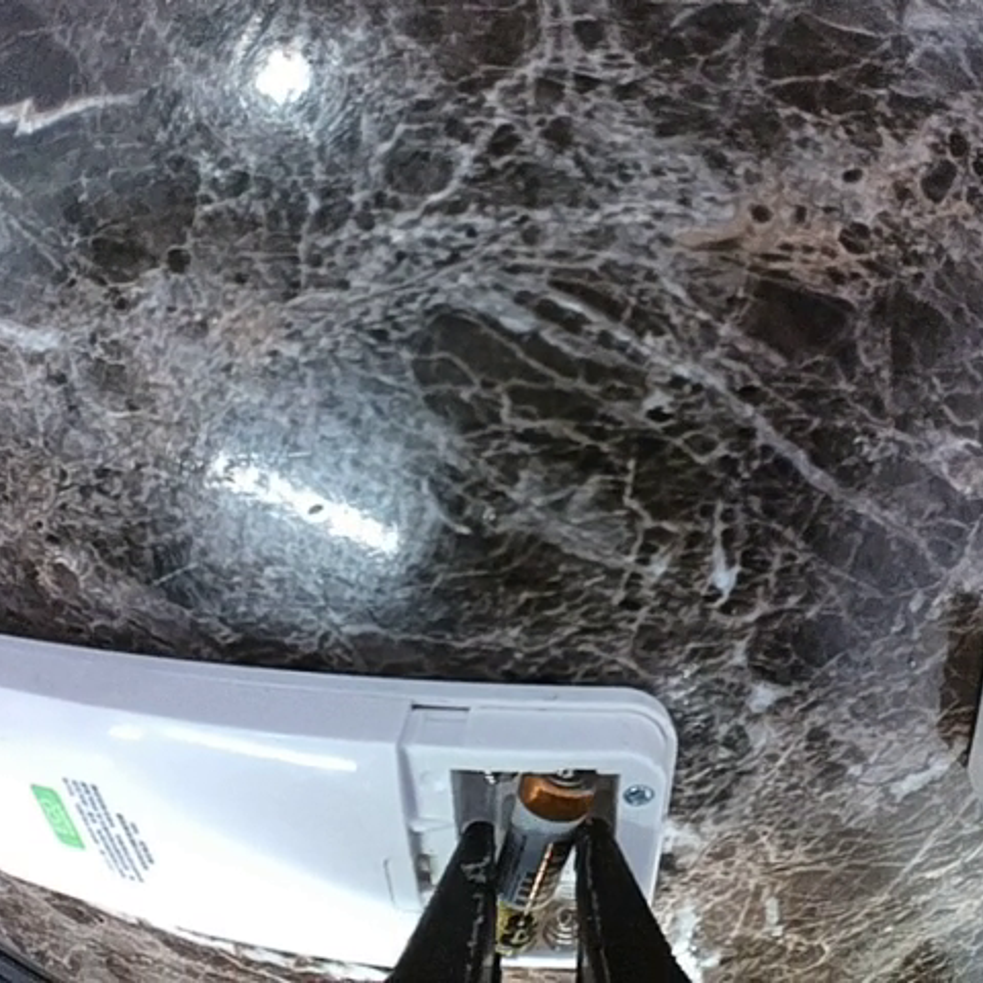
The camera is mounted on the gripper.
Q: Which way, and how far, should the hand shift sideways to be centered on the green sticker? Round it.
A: Left: 0.08 m
